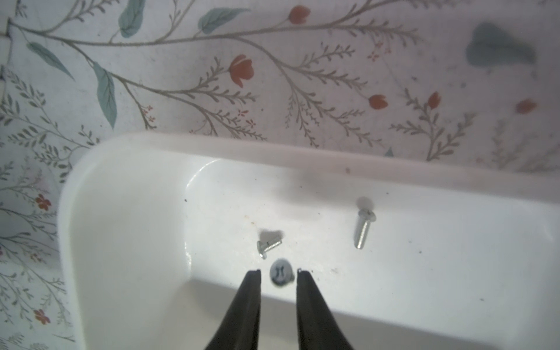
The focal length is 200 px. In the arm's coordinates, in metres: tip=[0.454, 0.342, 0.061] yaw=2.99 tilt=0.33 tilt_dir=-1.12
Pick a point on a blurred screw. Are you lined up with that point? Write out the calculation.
Blurred screw: pixel (282, 276)
Where the gripper would land: (289, 241)
Gap right in the picture ≈ -0.005 m
Gap up in the picture ≈ -0.027 m
Picture right, in the arm's axes = (cos(yaw), sin(yaw)) = (cos(2.99), sin(2.99)) = (-0.989, 0.151)
Picture up, in the arm's axes = (-sin(yaw), cos(yaw)) = (-0.151, -0.989)
Move = gap right · picture right + gap up · picture up = -0.005 · (-0.989, 0.151) + (-0.027) · (-0.151, -0.989) = (0.009, 0.026) m
Goal = tip + move = (0.454, 0.342) + (0.009, 0.026) = (0.463, 0.368) m
Length of the move = √(0.009² + 0.026²) = 0.028 m
Lined up (within 0.02 m)? 0.028 ≥ 0.02, so no
